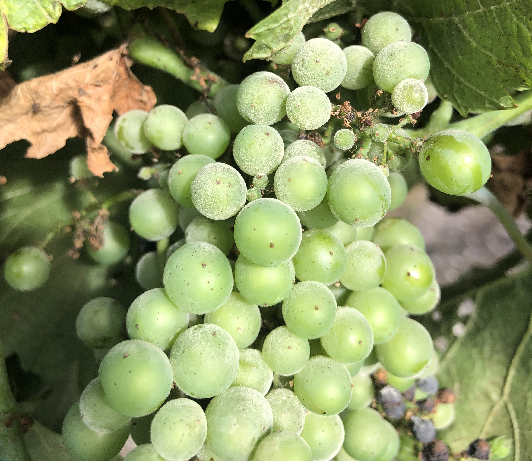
Judging by depth only, is the surface at column 128, row 21 nearer to the viewer than the large smooth green grape located at column 135, row 378?

no

how far away is the surface at column 128, row 21 from the surface at column 214, row 280
(Unit: metres) Roughly is fine. Just the number.

0.07

Find out if the surface at column 214, row 280 is farther than 0.2 meters from the camera

no

How far back from the lens is the surface at column 261, row 271? (Unit: metres) Roughly is fine. Just the number.

0.12

